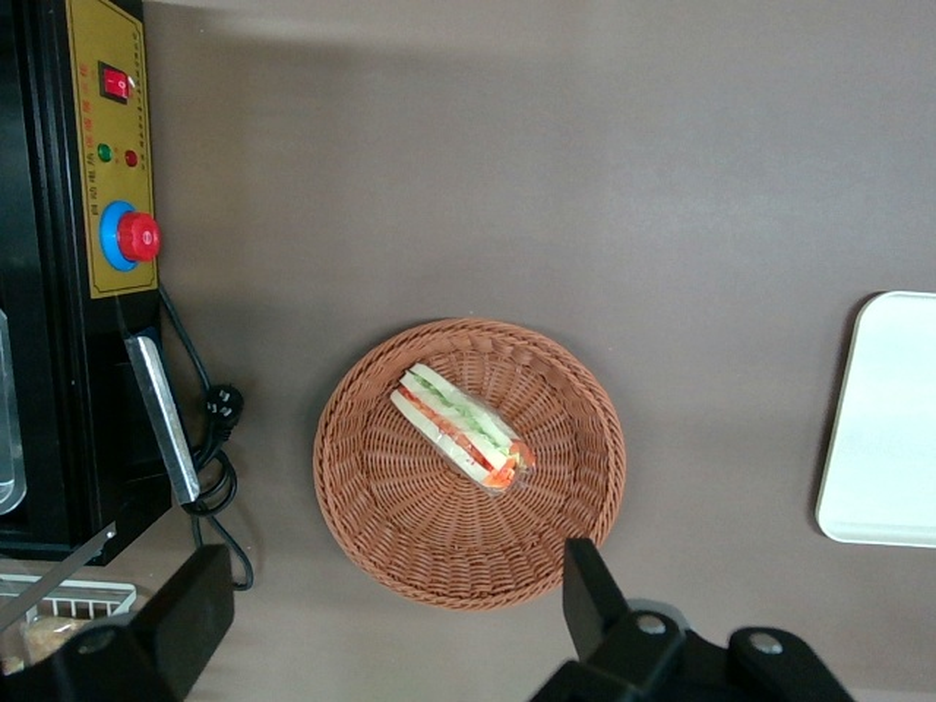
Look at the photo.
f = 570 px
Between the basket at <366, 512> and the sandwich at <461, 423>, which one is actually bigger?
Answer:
basket
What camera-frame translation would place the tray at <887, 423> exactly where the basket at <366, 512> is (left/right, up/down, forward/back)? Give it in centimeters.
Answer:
52.6 left; 9.0 down; 0.3 forward
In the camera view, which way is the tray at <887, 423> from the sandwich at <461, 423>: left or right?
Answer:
right
